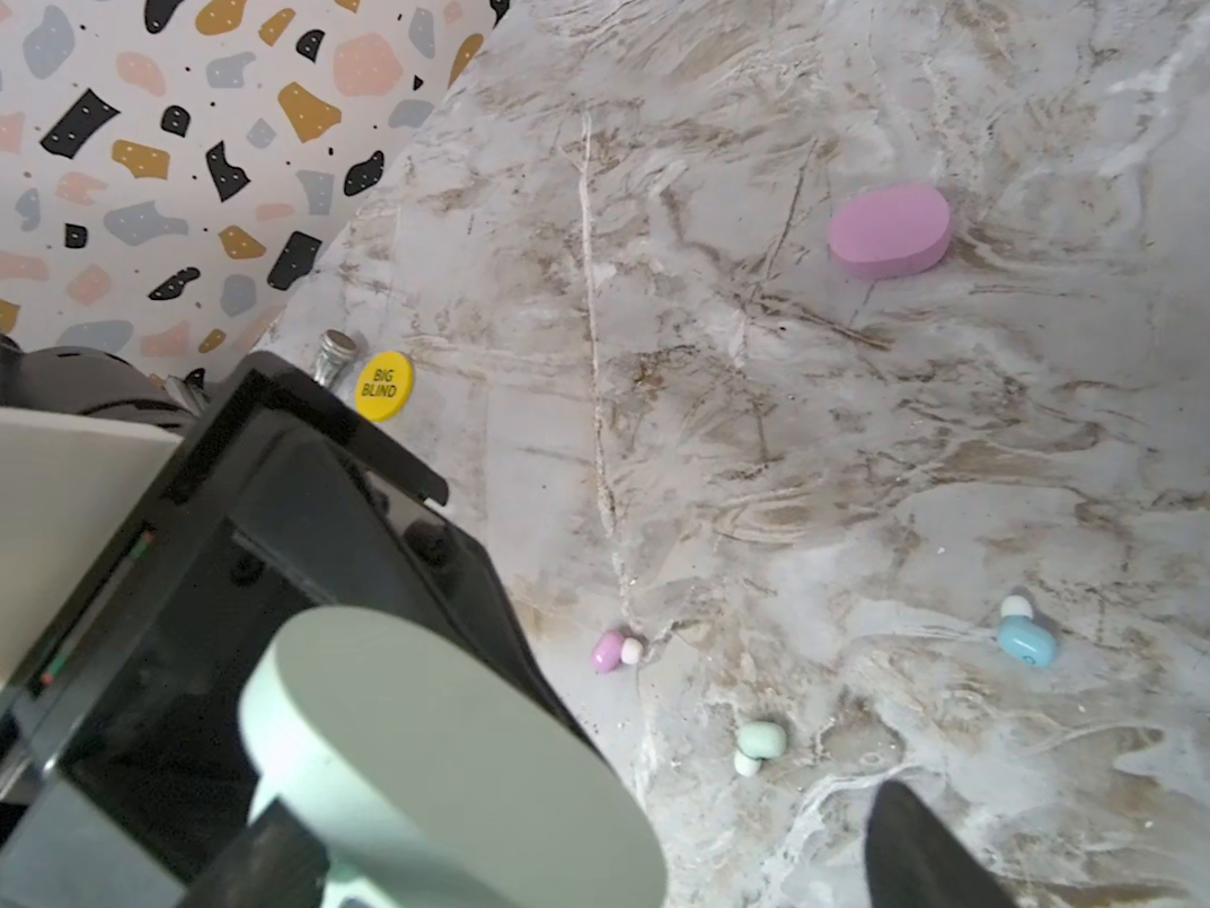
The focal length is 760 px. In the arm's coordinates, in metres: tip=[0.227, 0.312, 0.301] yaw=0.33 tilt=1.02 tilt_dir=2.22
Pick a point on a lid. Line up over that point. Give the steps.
Lid: at (465, 777)
Going straight down, the gripper lands at: (598, 826)
Gap right in the image ≈ -0.010 m
Gap up in the image ≈ 0.005 m
Image right, in the arm's axes = (cos(yaw), sin(yaw)) = (cos(0.33), sin(0.33)) = (0.946, 0.324)
Image up, in the arm's axes = (-sin(yaw), cos(yaw)) = (-0.324, 0.946)
Move = gap right * image right + gap up * image up = -0.010 * (0.946, 0.324) + 0.005 * (-0.324, 0.946) = (-0.011, 0.001) m
New position = tip + move = (0.227, 0.312) + (-0.011, 0.001) = (0.216, 0.313) m
Distance to move = sqrt((-0.011)^2 + 0.001^2) = 0.011 m
Lined up to begin with (within 0.02 m)? 0.011 < 0.02, so yes
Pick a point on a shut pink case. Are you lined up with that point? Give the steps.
Shut pink case: at (890, 227)
Going straight down, the gripper lands at: (598, 826)
Gap right in the image ≈ 0.042 m
Gap up in the image ≈ 0.253 m
Image right, in the arm's axes = (cos(yaw), sin(yaw)) = (cos(0.33), sin(0.33)) = (0.946, 0.324)
Image up, in the arm's axes = (-sin(yaw), cos(yaw)) = (-0.324, 0.946)
Move = gap right * image right + gap up * image up = 0.042 * (0.946, 0.324) + 0.253 * (-0.324, 0.946) = (-0.042, 0.253) m
New position = tip + move = (0.227, 0.312) + (-0.042, 0.253) = (0.185, 0.565) m
Distance to move = sqrt((-0.042)^2 + 0.253^2) = 0.256 m
Lined up (within 0.02 m)? 0.256 >= 0.02, so no
